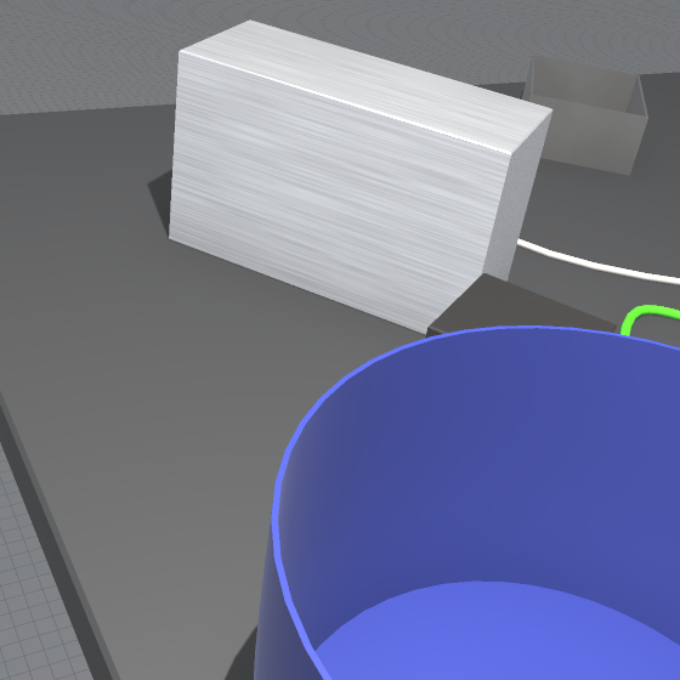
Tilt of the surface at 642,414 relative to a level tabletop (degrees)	89
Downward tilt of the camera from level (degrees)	34
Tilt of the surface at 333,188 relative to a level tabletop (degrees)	90
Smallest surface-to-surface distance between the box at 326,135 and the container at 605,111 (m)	0.21
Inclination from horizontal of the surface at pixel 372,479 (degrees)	87
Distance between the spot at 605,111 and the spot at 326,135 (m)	0.31
